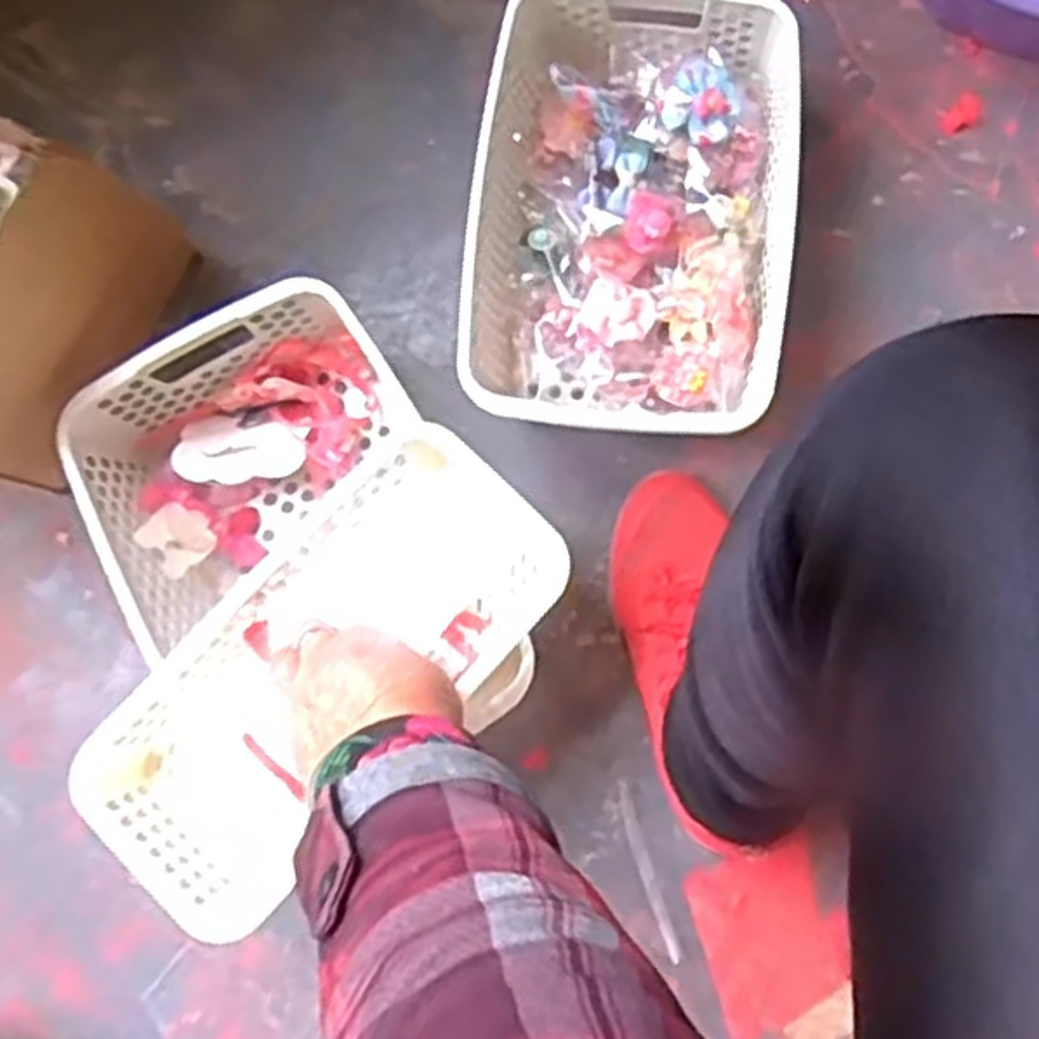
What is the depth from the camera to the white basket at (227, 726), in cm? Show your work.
Opposite edges: (506, 481), (132, 878)
Actual size across the view ≈ 30.4 cm
Apparent size = √((506 − 132)² + (878 − 481)²) = 545 px
Focal length ≈ 1060 px
Depth = focal length × actual size ÷ apparent size = 1060 × 30.4 ÷ 545 = 59.1 cm
